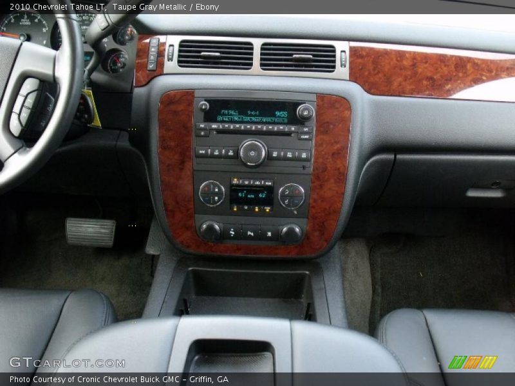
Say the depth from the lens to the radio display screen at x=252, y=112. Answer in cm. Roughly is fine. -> About 111 cm.
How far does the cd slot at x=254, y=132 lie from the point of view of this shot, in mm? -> About 1114 mm.
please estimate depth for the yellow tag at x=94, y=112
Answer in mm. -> About 1134 mm.
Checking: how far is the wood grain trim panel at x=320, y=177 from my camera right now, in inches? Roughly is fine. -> About 45 in.
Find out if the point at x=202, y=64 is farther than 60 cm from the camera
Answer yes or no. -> Yes.
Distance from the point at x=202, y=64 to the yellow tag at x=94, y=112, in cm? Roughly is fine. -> About 19 cm.
